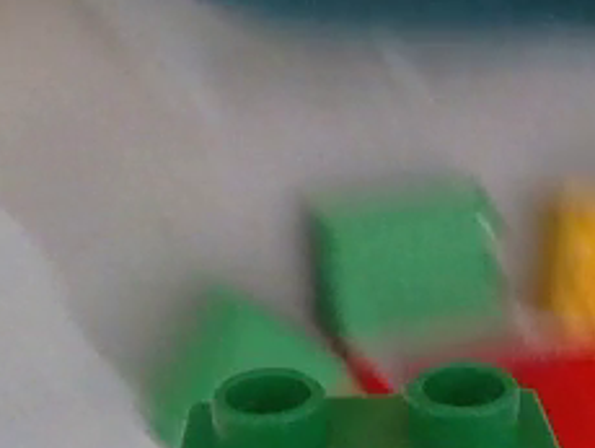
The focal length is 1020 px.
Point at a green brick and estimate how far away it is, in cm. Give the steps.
Pixel: (407, 262)
Edge pixels: (320, 276), (494, 250)
Size in the image = √((494 − 320)² + (276 − 250)²) = 176 px
Actual size ≈ 4.1 cm
Distance = focal length × actual size / size in the image = 1020 × 4.1 / 176 = 23.8 cm
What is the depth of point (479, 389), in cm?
8.1
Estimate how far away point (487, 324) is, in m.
0.25
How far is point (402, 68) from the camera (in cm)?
24.3
